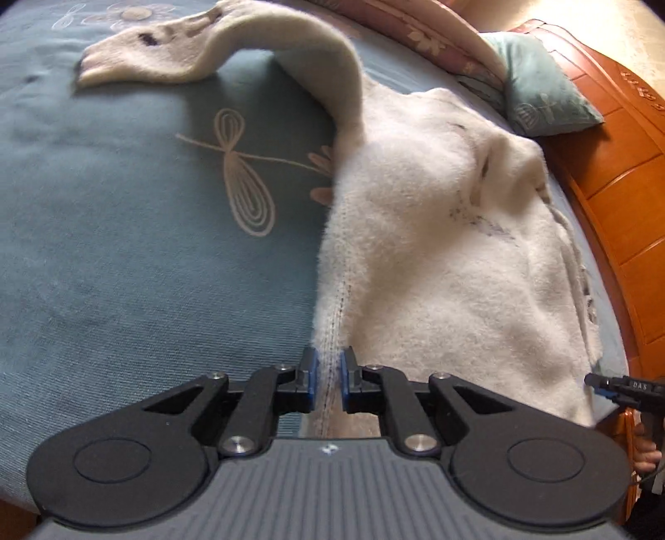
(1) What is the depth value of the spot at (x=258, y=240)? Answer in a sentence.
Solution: The spot at (x=258, y=240) appears at a camera distance of 19.4 cm.
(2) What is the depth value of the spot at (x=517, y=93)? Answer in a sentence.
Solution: The spot at (x=517, y=93) appears at a camera distance of 82.7 cm.
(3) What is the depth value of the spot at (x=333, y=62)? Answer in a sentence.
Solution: The spot at (x=333, y=62) appears at a camera distance of 25.2 cm.
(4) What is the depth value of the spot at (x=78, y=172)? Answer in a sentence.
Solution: The spot at (x=78, y=172) appears at a camera distance of 14.8 cm.
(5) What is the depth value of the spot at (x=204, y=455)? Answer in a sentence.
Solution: The spot at (x=204, y=455) appears at a camera distance of 5.3 cm.
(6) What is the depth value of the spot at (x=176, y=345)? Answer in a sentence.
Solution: The spot at (x=176, y=345) appears at a camera distance of 14.3 cm.
